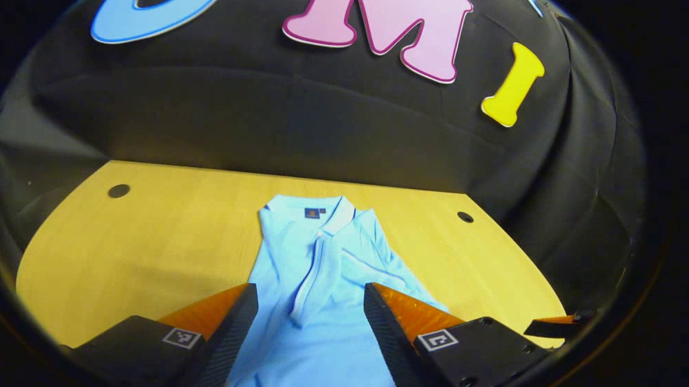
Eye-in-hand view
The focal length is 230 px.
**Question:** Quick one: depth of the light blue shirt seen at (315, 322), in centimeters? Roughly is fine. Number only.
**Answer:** 20

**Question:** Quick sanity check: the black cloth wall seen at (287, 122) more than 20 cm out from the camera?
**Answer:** yes

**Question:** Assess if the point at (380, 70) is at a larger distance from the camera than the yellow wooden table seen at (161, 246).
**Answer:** yes

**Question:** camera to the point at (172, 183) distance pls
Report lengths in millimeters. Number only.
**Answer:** 342

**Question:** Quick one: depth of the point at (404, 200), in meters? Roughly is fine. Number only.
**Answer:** 0.52

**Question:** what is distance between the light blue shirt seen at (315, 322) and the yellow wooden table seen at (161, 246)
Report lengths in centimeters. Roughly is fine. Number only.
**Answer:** 23

